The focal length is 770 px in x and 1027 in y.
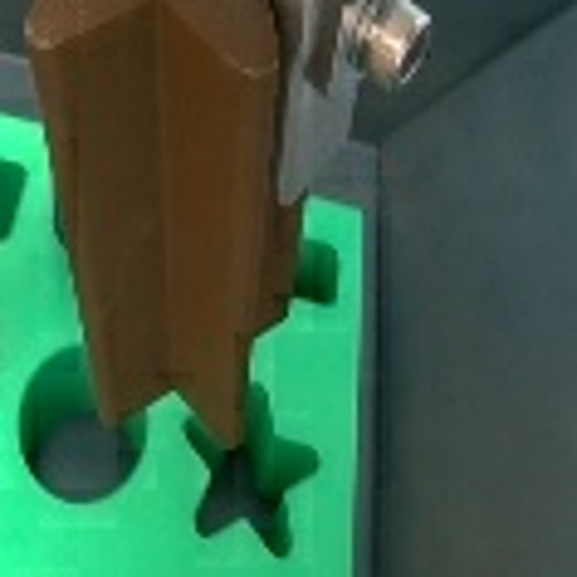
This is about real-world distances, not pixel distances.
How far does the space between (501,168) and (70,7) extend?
1.053 feet

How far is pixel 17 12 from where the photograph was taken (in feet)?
1.395

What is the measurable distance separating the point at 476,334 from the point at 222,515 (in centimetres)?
13.3

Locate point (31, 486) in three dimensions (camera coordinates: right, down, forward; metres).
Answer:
(-0.100, 0.058, 0.291)

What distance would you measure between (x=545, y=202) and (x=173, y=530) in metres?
0.207

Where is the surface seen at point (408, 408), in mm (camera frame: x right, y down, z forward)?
(55, 42, 379)

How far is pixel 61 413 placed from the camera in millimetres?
343

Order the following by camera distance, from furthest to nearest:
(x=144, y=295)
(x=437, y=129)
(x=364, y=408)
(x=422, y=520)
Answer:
1. (x=437, y=129)
2. (x=364, y=408)
3. (x=422, y=520)
4. (x=144, y=295)

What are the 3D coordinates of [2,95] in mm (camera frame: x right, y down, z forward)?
(-167, -85, 424)

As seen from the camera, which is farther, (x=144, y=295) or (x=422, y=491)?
(x=422, y=491)

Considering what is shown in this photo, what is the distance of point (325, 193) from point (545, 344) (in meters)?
0.146

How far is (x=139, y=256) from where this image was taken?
0.479ft

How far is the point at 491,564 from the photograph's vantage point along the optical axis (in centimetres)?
32.4

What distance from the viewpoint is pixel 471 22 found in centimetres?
42.1

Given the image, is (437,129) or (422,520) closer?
(422,520)

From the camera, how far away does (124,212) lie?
136mm

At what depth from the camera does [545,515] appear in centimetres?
31.8

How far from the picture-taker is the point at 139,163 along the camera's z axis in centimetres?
13.0

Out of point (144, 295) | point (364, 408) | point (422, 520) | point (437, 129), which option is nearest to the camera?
point (144, 295)

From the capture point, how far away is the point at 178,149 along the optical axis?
0.127 meters

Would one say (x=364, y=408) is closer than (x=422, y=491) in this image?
No

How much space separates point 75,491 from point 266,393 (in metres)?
0.092

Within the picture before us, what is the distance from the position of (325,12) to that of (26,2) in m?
0.360
